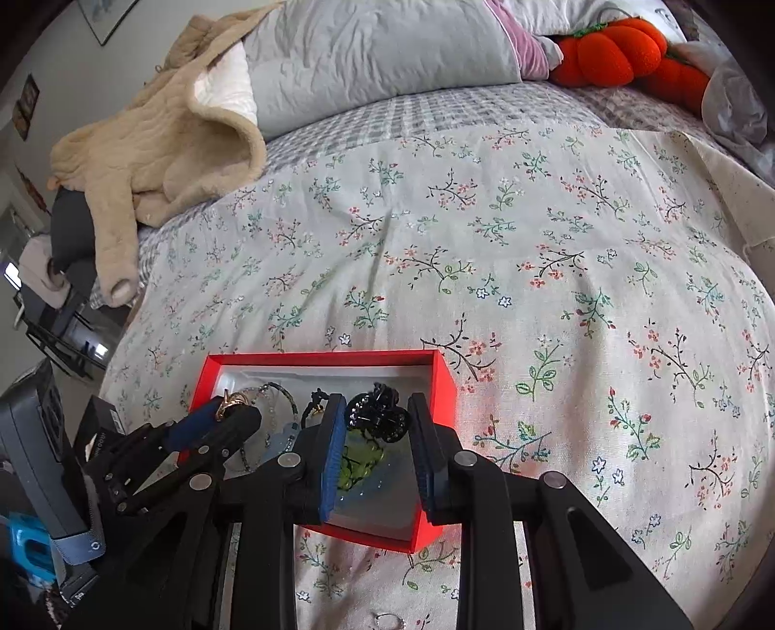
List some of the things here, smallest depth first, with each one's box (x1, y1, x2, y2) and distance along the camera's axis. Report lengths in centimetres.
blue plastic object: [319, 397, 346, 522], 7.6 cm
red box: [190, 350, 457, 553], 13.7 cm
blue plastic object: [258, 422, 300, 466], 16.2 cm
beaded bracelet: [216, 381, 299, 473], 19.7 cm

